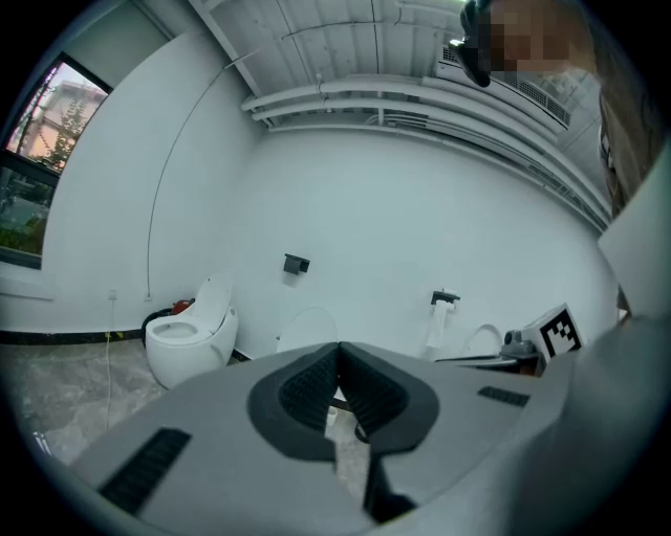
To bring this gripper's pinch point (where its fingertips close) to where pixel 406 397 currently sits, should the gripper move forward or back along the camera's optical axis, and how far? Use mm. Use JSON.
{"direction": "back", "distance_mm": 64}

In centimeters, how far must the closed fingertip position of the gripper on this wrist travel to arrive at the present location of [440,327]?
103.8

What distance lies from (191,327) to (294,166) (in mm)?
1607

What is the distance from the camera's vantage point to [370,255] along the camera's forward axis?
1128 millimetres

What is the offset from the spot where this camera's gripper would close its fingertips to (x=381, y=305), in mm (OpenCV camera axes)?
(314, 211, 961)

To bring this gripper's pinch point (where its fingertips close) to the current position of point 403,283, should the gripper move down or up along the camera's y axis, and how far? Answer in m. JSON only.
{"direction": "down", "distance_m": 0.057}

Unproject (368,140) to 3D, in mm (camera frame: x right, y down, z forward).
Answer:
(317, -1208, 1253)

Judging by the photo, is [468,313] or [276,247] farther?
[276,247]

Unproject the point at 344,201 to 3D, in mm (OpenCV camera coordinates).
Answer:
(75, -533, 1219)

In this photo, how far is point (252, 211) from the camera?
1399 millimetres

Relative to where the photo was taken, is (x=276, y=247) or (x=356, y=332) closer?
(x=356, y=332)

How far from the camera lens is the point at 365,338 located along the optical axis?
3.479 ft

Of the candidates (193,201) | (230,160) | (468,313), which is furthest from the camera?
(230,160)

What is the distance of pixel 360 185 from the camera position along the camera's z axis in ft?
3.974

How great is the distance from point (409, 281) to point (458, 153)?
1334 mm

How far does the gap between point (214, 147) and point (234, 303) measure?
60.06 inches

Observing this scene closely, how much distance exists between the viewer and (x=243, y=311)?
4.222ft

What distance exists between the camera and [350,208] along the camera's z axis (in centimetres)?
120.1

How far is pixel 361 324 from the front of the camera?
1080 mm

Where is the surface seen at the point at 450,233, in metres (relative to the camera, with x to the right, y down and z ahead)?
(0.865, -0.253, 1.027)

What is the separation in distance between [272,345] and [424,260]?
4.492 feet

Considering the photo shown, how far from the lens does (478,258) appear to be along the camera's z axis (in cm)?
95.9

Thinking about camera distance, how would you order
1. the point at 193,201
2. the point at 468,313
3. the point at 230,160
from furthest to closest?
the point at 230,160, the point at 193,201, the point at 468,313

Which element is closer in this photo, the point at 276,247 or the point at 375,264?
the point at 375,264

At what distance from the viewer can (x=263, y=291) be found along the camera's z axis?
1.267 meters

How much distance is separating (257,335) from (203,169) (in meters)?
1.612

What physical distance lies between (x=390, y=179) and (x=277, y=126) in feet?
4.950
